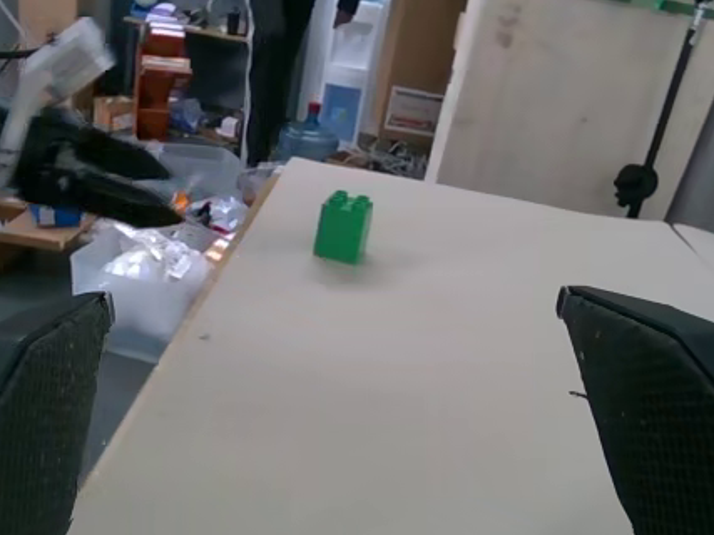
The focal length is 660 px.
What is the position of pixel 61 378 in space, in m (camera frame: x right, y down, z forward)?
(-0.037, 0.014, 0.080)

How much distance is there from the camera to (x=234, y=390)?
0.309 meters

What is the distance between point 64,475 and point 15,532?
14mm

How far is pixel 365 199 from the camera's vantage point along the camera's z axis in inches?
18.61

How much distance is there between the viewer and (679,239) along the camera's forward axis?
69.6 centimetres

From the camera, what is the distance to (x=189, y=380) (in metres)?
0.308

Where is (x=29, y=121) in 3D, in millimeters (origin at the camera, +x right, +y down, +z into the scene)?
(-193, -86, 373)

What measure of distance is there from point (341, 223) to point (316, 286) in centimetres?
5.8

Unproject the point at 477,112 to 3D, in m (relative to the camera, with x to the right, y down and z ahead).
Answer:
(0.219, -0.285, 1.223)

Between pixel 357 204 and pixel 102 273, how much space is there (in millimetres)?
1064

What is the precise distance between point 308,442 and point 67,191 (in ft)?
0.725

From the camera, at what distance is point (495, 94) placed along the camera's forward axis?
3.962 ft

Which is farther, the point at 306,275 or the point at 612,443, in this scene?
the point at 306,275

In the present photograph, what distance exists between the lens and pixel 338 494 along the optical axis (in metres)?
0.260

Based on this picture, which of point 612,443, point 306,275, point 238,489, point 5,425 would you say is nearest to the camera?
point 5,425

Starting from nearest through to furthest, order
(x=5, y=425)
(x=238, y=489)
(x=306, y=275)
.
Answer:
(x=5, y=425), (x=238, y=489), (x=306, y=275)

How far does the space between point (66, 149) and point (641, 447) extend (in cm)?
38.4

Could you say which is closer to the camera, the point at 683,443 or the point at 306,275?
the point at 683,443

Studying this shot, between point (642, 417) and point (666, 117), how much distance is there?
126.3cm

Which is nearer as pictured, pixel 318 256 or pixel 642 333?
pixel 642 333

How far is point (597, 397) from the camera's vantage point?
0.324 ft

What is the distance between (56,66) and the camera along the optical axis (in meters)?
0.368

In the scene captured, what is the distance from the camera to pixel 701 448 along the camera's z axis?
2.88 inches
